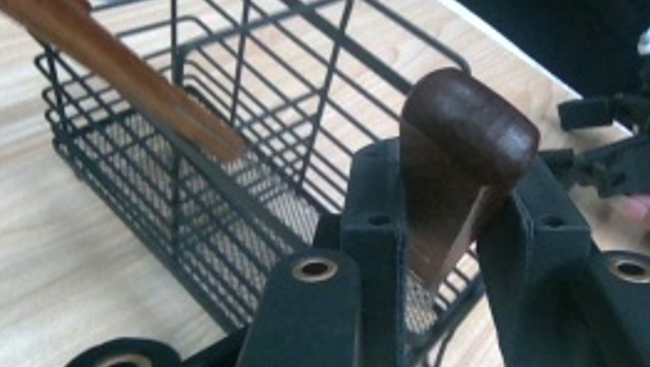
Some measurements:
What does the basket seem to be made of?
It seems to be made of dark metal wire.
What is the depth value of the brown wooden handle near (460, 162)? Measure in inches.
3.1
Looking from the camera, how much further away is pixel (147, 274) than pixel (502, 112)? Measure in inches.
7.9
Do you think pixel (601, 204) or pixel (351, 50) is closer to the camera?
pixel (351, 50)
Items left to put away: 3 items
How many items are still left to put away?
There are 3 items left to put away.
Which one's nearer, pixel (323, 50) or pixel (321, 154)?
pixel (321, 154)
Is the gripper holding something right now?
Yes, it has a dark brown object between its jaws.
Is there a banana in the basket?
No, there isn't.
